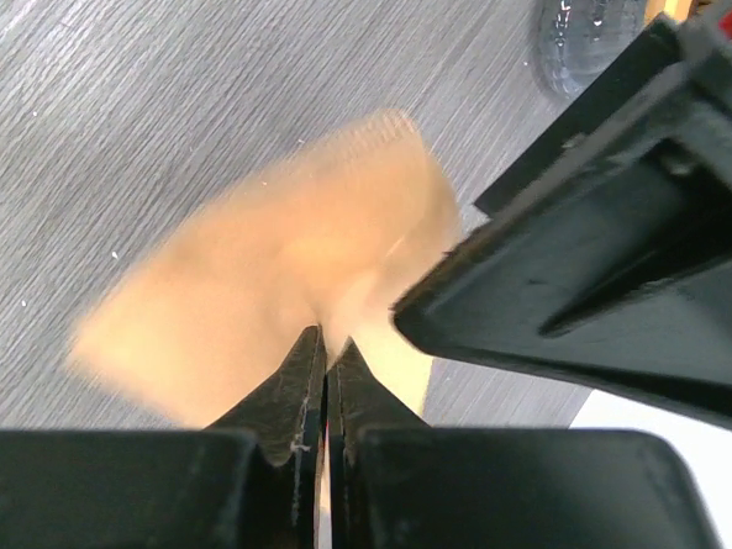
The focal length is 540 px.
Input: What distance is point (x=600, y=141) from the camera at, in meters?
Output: 0.086 meters
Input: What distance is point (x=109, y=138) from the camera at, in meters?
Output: 0.259 meters
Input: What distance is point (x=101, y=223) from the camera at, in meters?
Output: 0.269 meters
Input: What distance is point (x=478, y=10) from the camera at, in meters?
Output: 0.380 meters
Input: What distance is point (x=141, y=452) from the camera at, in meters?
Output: 0.032 meters
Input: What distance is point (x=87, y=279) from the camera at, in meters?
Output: 0.273 meters
